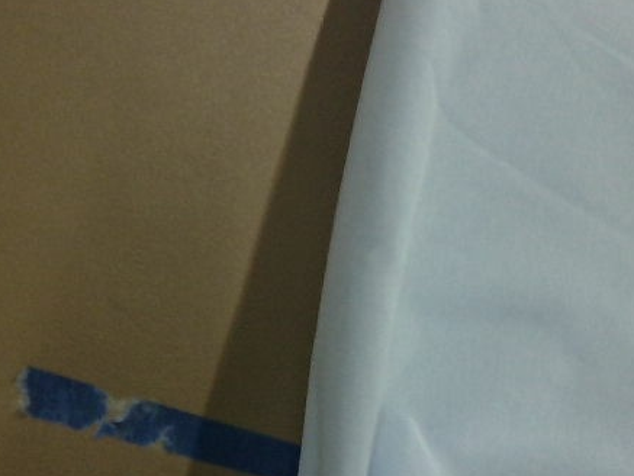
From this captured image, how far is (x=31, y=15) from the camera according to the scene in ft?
0.47

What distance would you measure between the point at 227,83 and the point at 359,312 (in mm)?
66

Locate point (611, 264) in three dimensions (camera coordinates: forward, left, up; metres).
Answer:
(0.239, -0.103, -0.009)

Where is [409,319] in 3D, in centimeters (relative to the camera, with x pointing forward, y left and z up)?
(19.2, -2.6, -2.3)

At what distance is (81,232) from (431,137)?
10.2 cm

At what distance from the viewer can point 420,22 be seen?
7.63 inches

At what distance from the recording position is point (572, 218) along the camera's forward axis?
22.8 cm

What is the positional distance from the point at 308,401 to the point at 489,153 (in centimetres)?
9.5

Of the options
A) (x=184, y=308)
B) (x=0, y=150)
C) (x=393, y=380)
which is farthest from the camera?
(x=393, y=380)

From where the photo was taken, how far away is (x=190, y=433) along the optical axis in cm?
16.0

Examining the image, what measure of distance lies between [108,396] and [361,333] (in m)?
0.06

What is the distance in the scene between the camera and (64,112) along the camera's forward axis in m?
0.15

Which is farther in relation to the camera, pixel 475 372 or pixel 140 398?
pixel 475 372

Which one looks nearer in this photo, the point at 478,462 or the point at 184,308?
the point at 184,308

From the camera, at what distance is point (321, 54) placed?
0.18 metres

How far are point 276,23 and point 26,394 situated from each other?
107 mm

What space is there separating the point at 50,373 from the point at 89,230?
0.106 ft

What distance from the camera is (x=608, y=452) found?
0.23m

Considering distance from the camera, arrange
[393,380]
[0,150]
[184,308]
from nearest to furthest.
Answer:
[0,150] → [184,308] → [393,380]

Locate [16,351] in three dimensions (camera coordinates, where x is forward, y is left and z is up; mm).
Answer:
(140, 64, -24)

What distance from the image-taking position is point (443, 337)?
0.20 m

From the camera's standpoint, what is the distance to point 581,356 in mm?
230

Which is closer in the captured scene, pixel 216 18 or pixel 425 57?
pixel 216 18
